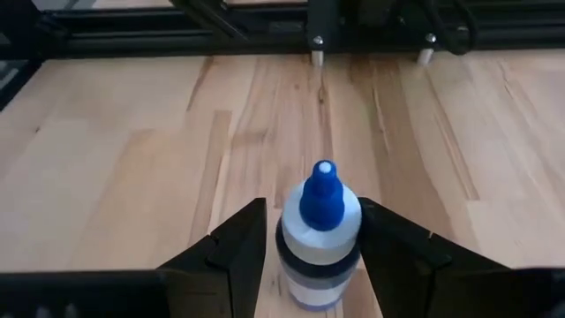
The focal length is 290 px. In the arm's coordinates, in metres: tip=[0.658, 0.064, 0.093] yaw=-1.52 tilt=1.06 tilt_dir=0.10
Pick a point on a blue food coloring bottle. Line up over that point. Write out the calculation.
Blue food coloring bottle: at (320, 238)
Spot straight below the gripper: (314, 207)
Gap right in the picture ≈ 0.001 m
Gap up in the picture ≈ -0.015 m
Picture right, in the arm's axes = (cos(yaw), sin(yaw)) = (cos(-1.52), sin(-1.52)) = (0.051, -0.999)
Picture up, in the arm's axes = (-sin(yaw), cos(yaw)) = (0.999, 0.051)
Move = gap right × picture right + gap up × picture up = 0.001 × (0.051, -0.999) + (-0.015) × (0.999, 0.051) = (-0.015, -0.002) m
Target = tip + move = (0.658, 0.064) + (-0.015, -0.002) = (0.643, 0.062) m
Distance to move = √((-0.015)² + (-0.002)²) = 0.015 m
Lined up to begin with (within 0.02 m)? 0.015 < 0.02, so yes
